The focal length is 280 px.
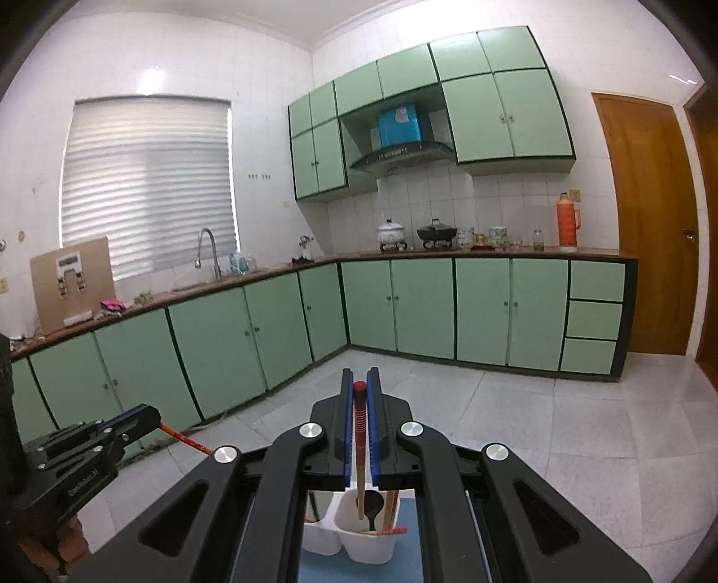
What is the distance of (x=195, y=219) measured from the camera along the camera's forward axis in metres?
1.720

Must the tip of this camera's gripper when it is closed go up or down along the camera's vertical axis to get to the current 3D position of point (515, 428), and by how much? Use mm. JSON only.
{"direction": "down", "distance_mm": 559}

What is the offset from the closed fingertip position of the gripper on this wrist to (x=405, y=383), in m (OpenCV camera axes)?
(0.298, 0.464, 1.582)

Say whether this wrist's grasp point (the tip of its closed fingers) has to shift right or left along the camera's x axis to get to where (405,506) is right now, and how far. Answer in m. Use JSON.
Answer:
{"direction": "right", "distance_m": 0.076}

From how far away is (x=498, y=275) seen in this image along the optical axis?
1.484 meters

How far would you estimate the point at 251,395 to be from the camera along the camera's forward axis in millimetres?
1583

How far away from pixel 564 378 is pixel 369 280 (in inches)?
61.47

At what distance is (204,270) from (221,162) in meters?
0.903

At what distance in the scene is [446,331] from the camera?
5.890 feet

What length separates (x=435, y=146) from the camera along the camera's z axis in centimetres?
155.2

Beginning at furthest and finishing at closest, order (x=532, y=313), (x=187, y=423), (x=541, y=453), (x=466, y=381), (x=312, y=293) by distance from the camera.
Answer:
(x=312, y=293), (x=466, y=381), (x=532, y=313), (x=187, y=423), (x=541, y=453)

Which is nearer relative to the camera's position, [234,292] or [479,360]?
[234,292]

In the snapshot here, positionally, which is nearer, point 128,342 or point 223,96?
point 128,342

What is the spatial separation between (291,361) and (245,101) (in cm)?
234.2

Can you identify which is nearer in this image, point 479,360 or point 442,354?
point 479,360

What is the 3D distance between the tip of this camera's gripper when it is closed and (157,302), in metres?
1.425

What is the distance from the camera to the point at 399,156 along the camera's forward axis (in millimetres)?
1761

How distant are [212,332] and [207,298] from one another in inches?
7.68

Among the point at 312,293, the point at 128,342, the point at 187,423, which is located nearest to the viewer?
the point at 128,342

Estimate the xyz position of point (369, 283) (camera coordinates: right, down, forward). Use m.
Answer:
(0.080, -0.170, 2.079)

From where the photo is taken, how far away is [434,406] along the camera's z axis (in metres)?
1.413

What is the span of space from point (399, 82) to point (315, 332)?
2.019 metres

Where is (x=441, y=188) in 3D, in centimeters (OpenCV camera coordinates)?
(68.5, -97.4, 206.6)

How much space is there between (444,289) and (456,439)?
3.133ft

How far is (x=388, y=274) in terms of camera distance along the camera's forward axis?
77.04 inches

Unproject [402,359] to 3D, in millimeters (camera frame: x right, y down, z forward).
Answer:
(328, 410, 2048)

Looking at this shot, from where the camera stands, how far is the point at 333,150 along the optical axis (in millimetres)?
2056
